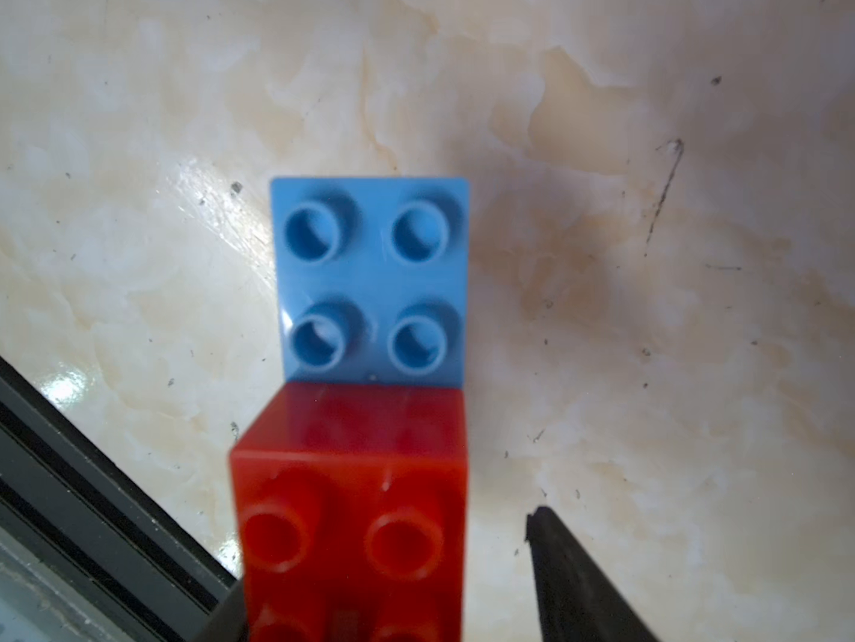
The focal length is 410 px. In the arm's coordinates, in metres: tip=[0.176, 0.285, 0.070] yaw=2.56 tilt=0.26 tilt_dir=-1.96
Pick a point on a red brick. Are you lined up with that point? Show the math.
Red brick: at (353, 470)
Spot straight below the gripper: (433, 415)
Gap right in the picture ≈ -0.009 m
Gap up in the picture ≈ 0.039 m (measured in the arm's xy plane; from this camera angle, the point appears below the landing spot)
Picture right, in the arm's axes = (cos(yaw), sin(yaw)) = (cos(2.56), sin(2.56)) = (-0.836, 0.549)
Picture up, in the arm's axes = (-sin(yaw), cos(yaw)) = (-0.549, -0.836)
Move = gap right × picture right + gap up × picture up = -0.009 × (-0.836, 0.549) + 0.039 × (-0.549, -0.836) = (-0.014, -0.038) m
New position = tip + move = (0.176, 0.285) + (-0.014, -0.038) = (0.162, 0.247) m
Length of the move = √((-0.014)² + (-0.038)²) = 0.040 m
Lined up (within 0.02 m)? 0.040 ≥ 0.02, so no
